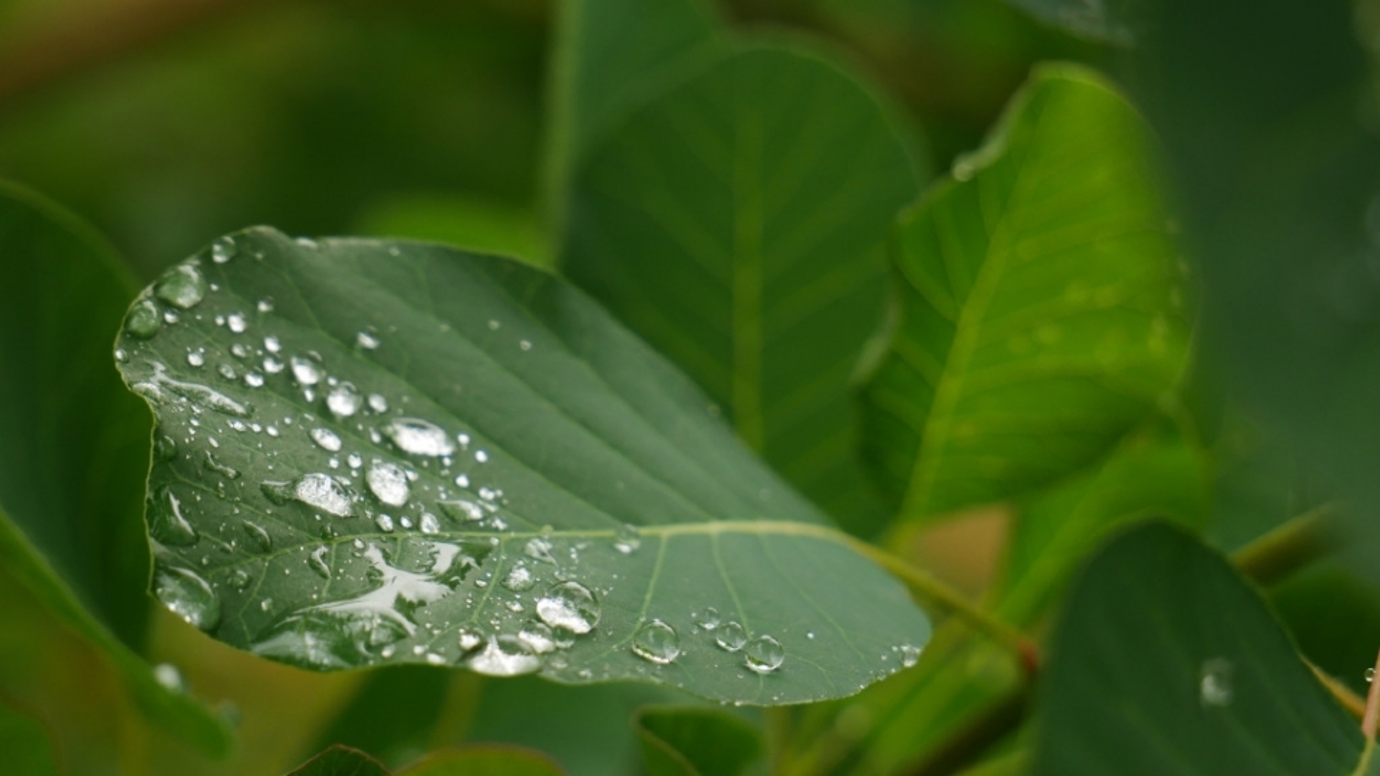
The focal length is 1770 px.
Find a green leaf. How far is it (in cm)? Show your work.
Pixel: (475, 482)
Edges: (118, 355), (923, 637)
Apparent size = sqrt((923 - 118)**2 + (637 - 355)**2) = 853 px
True size ~ 6.1 cm
Distance = focal length * true size / apparent size = 1770 * 6.1 / 853 = 12.7 cm
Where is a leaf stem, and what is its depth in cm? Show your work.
Pixel: (955, 605)
Edges: (850, 538), (1040, 660)
Apparent size = sqrt((1040 - 850)**2 + (660 - 538)**2) = 226 px
True size ~ 1.9 cm
Distance = focal length * true size / apparent size = 1770 * 1.9 / 226 = 14.9 cm
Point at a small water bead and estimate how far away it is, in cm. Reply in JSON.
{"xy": [314, 493], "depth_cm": 11.9}
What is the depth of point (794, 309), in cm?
17.9
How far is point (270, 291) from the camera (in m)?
0.128
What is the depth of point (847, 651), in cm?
12.7
